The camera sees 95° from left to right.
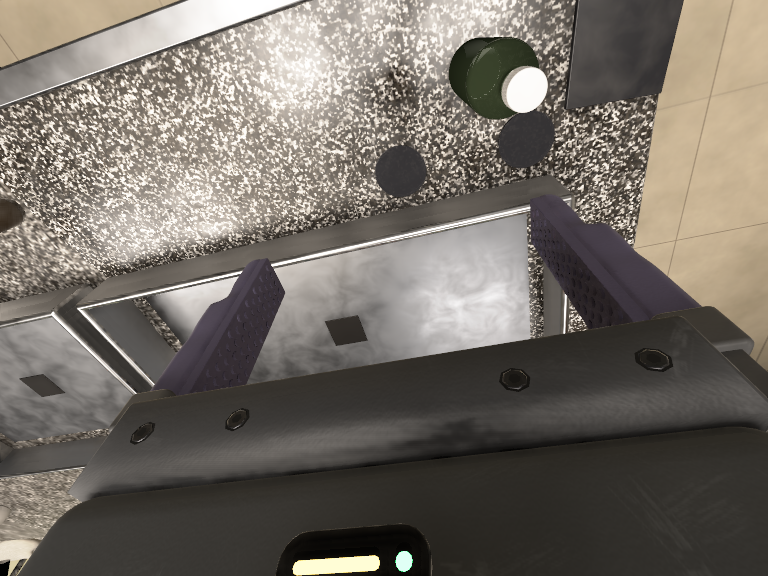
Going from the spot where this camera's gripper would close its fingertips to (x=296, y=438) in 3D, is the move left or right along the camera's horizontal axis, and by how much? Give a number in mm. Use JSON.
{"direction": "left", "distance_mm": 20}

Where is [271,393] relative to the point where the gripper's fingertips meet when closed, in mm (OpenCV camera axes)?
(-27, 37, -83)

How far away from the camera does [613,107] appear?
47.8 centimetres

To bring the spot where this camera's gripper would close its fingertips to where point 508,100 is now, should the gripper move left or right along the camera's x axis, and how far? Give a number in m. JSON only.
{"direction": "right", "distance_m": 0.094}

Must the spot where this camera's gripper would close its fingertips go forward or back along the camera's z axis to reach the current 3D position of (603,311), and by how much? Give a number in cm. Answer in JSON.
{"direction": "back", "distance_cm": 6.0}

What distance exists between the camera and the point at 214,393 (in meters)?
0.073

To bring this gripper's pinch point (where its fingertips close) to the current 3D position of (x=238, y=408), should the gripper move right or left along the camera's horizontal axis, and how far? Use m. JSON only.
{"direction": "left", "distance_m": 0.033}

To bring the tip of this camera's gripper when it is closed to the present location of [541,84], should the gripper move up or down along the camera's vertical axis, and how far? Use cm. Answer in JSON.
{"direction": "up", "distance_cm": 14.2}

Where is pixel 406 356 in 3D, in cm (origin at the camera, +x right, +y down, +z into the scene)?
(4.9, 14.9, 76.5)

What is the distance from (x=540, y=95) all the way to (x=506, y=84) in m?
0.028

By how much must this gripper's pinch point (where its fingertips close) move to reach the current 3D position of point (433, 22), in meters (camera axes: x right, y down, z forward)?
(0.055, -0.307, 0.278)

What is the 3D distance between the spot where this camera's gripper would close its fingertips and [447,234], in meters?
0.460

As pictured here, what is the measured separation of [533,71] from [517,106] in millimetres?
25

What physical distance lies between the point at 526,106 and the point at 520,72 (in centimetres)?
2.5

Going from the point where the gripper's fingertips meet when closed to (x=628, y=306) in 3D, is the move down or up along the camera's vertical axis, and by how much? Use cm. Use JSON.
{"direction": "down", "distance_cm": 2.1}

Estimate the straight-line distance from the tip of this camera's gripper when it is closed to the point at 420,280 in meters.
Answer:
0.501

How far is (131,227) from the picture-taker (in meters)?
0.602

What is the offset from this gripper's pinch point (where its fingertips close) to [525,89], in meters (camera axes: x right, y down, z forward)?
(0.106, -0.140, 0.126)

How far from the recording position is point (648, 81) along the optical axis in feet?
1.485

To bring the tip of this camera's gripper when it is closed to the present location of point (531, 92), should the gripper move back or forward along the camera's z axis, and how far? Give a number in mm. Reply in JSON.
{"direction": "forward", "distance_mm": 127}
